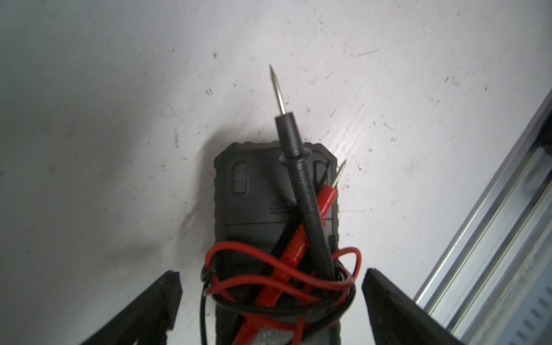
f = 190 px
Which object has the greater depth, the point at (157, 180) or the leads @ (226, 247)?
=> Of the point at (157, 180) and the leads @ (226, 247), the more remote from the camera is the point at (157, 180).
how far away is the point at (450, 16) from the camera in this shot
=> The point at (450, 16) sits 0.132 m from the camera.
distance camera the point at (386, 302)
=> The camera sees the point at (386, 302) at a depth of 0.077 m.
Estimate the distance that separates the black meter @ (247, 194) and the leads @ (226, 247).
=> The Euclidean distance from the black meter @ (247, 194) to the leads @ (226, 247) measures 0.024 m.
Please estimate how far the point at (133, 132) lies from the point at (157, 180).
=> The actual distance between the point at (133, 132) and the point at (157, 180) is close to 0.029 m.
